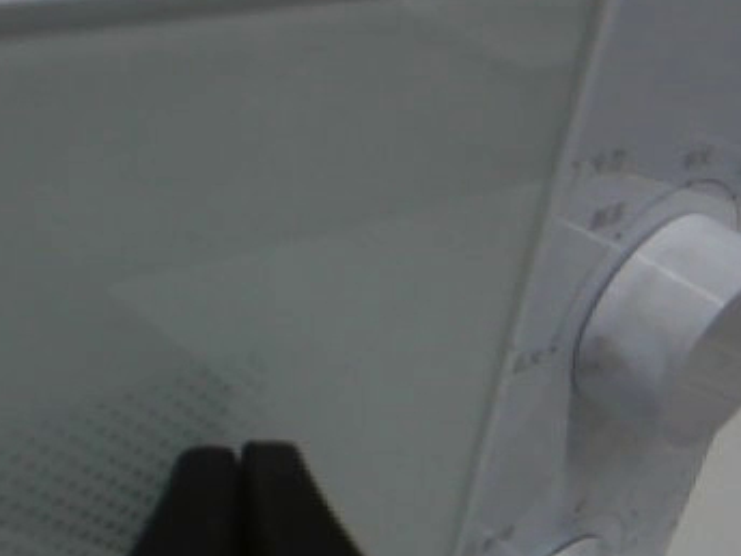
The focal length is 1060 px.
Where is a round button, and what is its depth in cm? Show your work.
Position in the image: (688, 328)
Edge pixels: (635, 420), (740, 235)
Apparent span = sqrt((740 - 635)^2 + (420 - 235)^2) = 213 px
Physical span ≈ 3.0 cm
Distance from the camera = focal length * physical span / apparent span = 1060 * 3.0 / 213 = 14.9 cm
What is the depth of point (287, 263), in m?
0.113
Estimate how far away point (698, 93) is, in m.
0.148
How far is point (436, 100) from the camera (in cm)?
11.3
